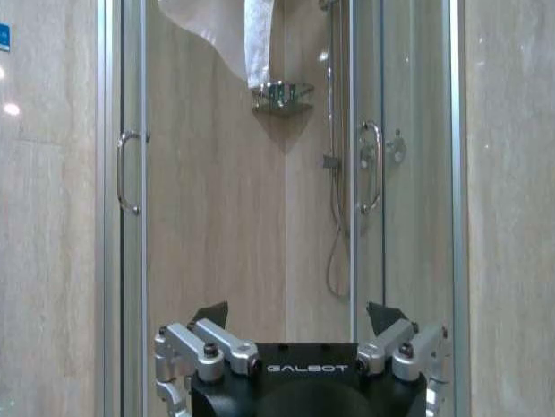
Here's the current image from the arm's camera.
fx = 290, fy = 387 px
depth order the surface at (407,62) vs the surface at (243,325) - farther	surface at (243,325)
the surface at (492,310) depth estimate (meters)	0.80
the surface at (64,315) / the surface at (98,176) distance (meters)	0.37
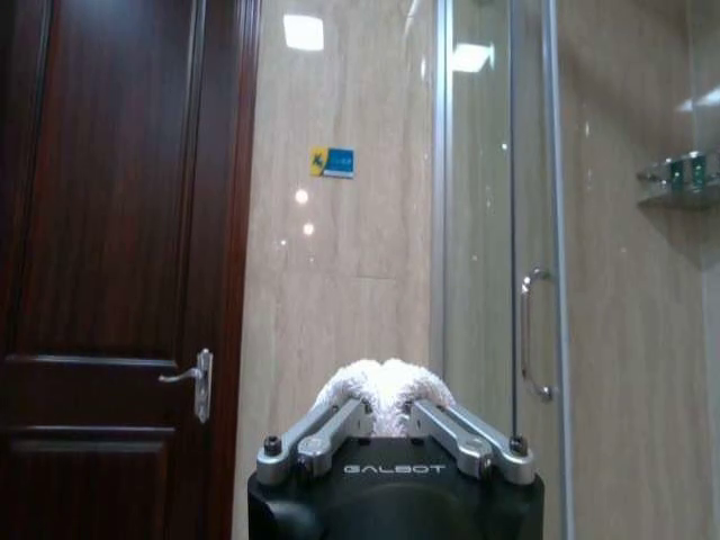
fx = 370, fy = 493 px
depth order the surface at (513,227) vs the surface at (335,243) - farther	surface at (335,243)
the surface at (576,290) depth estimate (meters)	1.06
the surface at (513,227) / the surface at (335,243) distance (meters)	0.49
